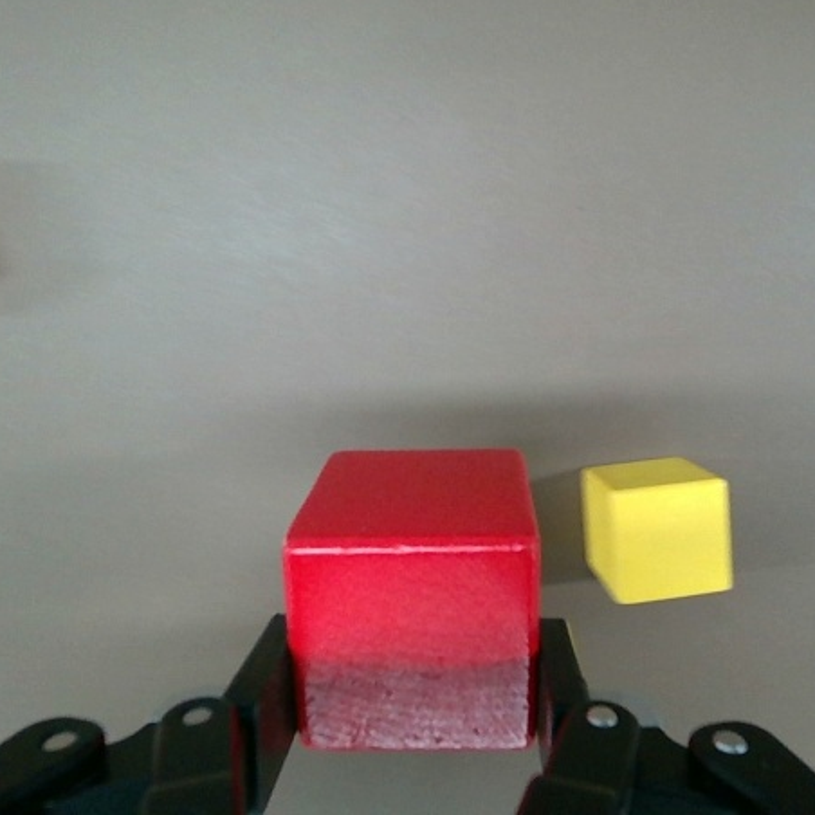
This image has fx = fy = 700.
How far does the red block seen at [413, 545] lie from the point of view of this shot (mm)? 132 mm
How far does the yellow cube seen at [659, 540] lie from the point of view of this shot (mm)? 290 mm
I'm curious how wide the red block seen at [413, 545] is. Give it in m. 0.049 m
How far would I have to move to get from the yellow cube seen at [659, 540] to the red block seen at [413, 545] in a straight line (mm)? 185 mm
